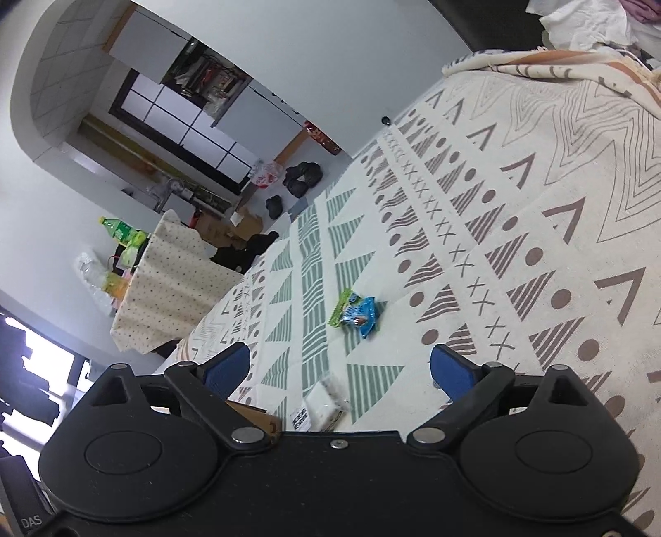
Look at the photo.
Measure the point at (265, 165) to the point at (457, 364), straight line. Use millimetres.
about 2644 mm
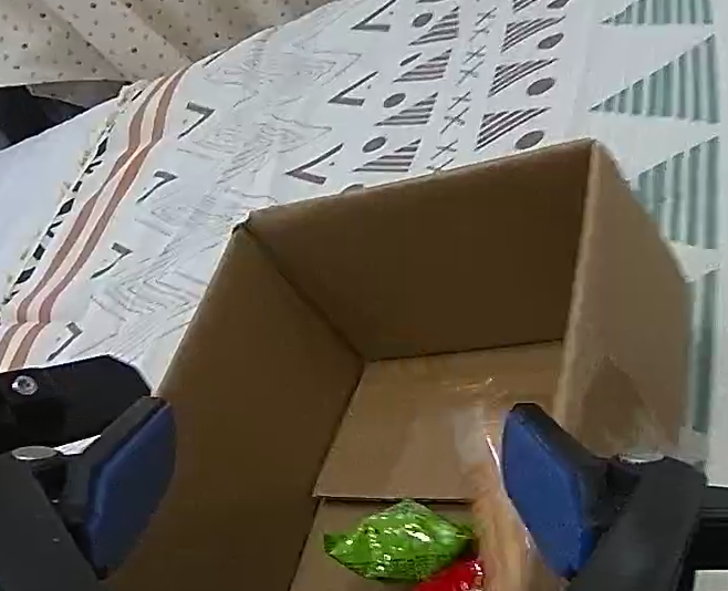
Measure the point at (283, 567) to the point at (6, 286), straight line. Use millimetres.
about 511 mm
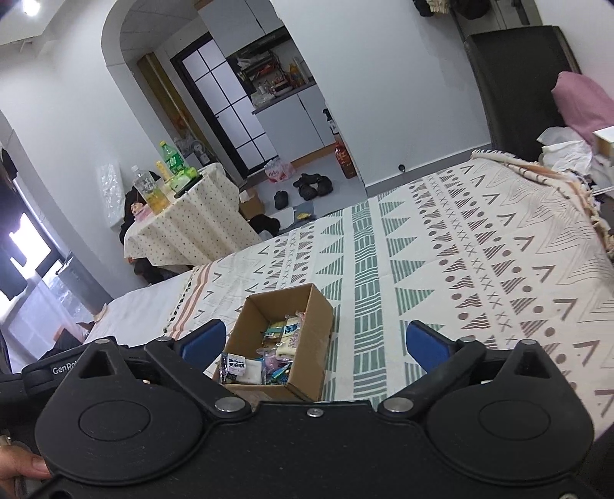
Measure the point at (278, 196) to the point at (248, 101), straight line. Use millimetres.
about 1545 mm
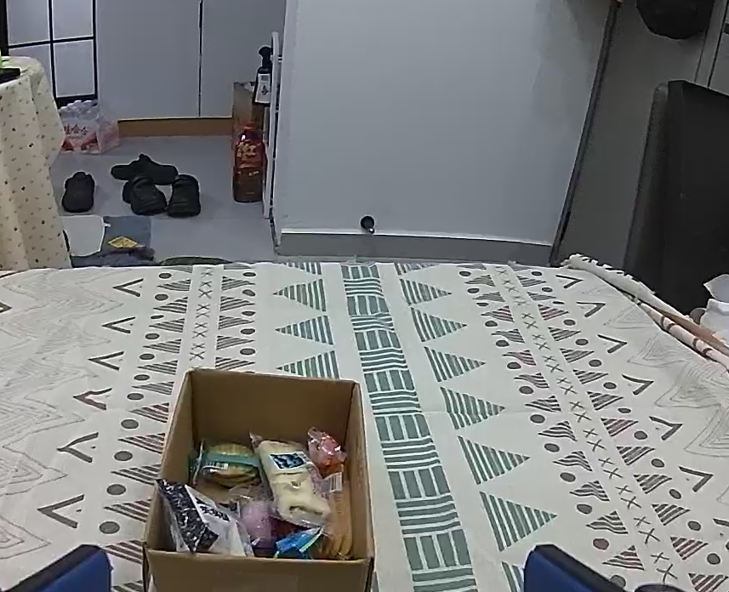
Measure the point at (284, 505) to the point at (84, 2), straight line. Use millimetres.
about 3234 mm
